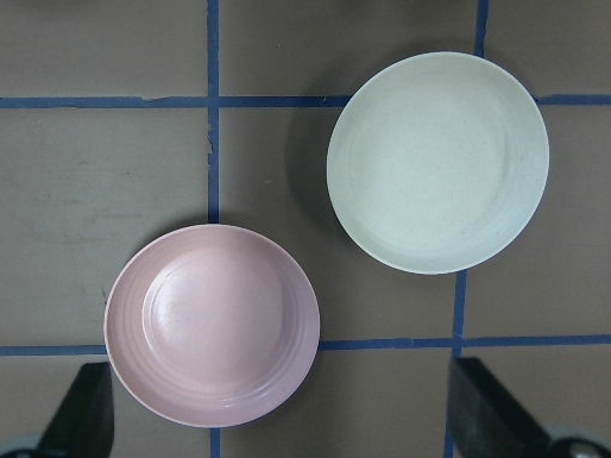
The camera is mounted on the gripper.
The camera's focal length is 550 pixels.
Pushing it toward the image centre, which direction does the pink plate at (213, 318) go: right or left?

right

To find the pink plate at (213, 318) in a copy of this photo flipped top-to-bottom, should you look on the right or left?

left

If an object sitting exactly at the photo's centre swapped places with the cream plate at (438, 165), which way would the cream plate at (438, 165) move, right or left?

left

